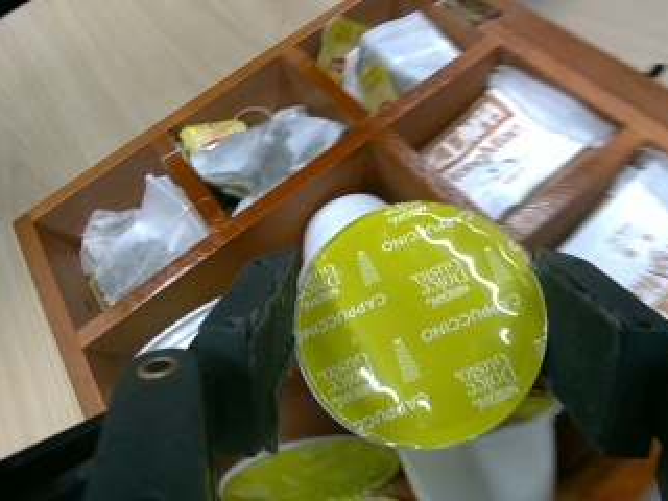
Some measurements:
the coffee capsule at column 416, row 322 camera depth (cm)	8.0
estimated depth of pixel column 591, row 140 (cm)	14.9
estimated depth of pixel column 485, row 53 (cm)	16.4
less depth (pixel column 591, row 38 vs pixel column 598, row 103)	pixel column 598, row 103
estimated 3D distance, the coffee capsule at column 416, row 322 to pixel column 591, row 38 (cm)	21.8
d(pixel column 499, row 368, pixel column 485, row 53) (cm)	13.1
